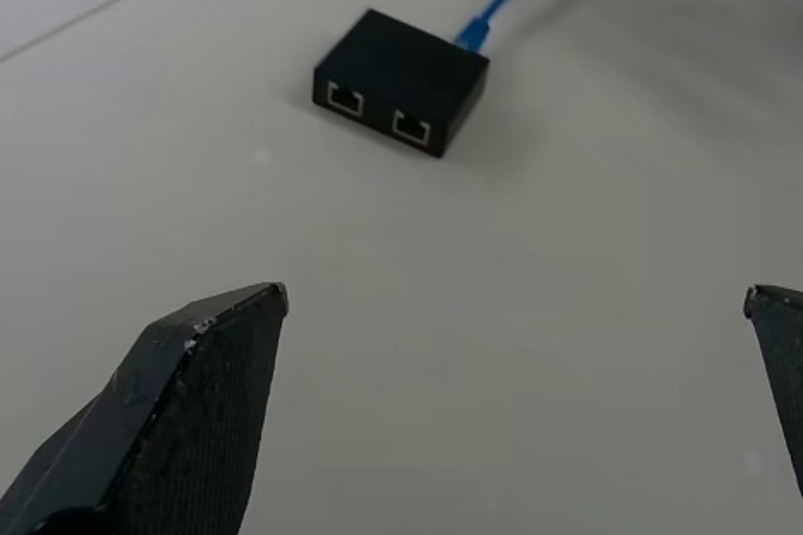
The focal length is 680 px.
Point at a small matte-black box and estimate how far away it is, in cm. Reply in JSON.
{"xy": [398, 79], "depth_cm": 23.1}
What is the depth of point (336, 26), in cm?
25.3
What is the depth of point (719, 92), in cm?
26.5
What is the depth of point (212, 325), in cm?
7.5
